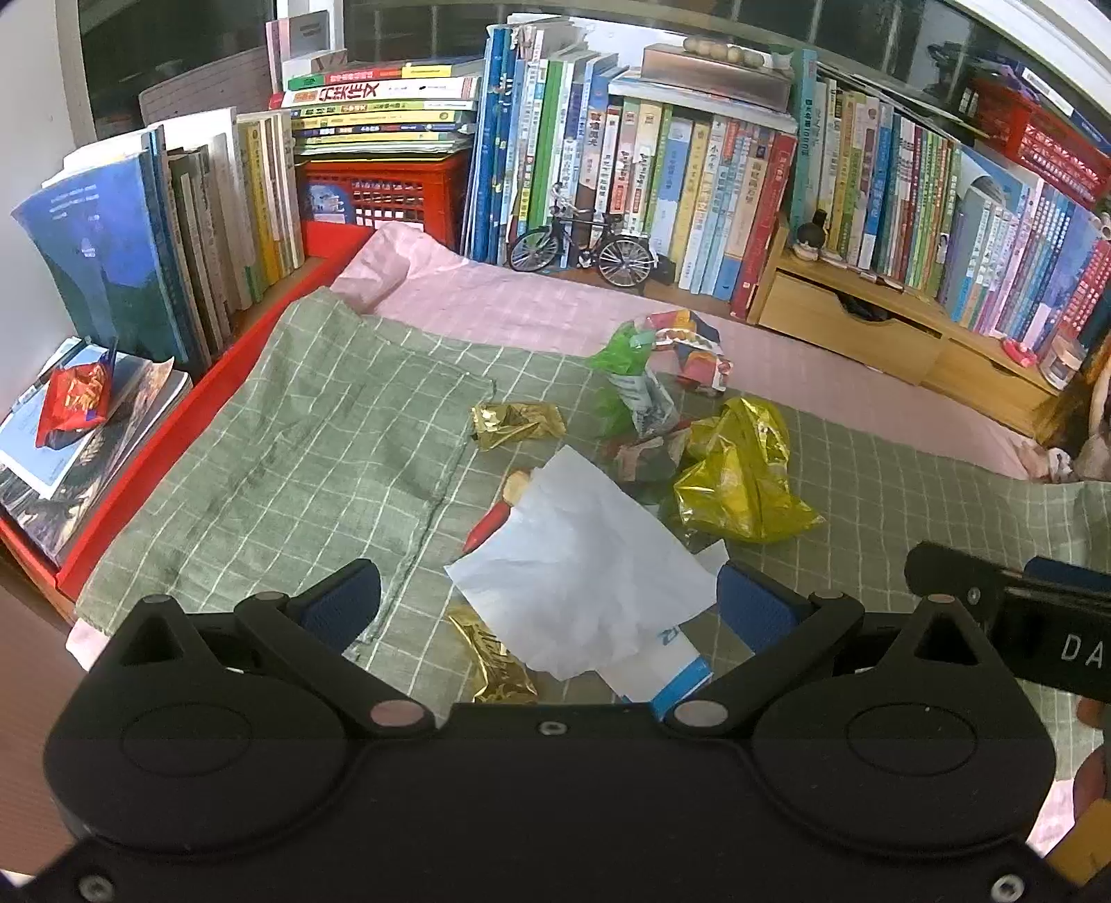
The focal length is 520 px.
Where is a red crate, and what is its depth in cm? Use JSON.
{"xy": [425, 196], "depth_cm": 54.5}
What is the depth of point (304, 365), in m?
0.430
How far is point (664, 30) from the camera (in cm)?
53.8
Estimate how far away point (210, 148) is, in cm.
39.2
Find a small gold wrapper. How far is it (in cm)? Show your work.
Location: (511, 421)
Opposite edges: (474, 428), (560, 413)
Apparent span = sqrt((560 - 474)**2 + (428 - 413)**2) = 87 px
Real span ~ 7.2 cm
Depth = focal length * real span / apparent span = 520 * 7.2 / 87 = 43.0 cm
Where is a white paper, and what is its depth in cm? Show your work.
Location: (580, 578)
Opposite edges: (512, 651), (647, 513)
Apparent span = sqrt((647 - 512)**2 + (651 - 513)**2) = 193 px
Real span ~ 11.7 cm
Depth = focal length * real span / apparent span = 520 * 11.7 / 193 = 31.5 cm
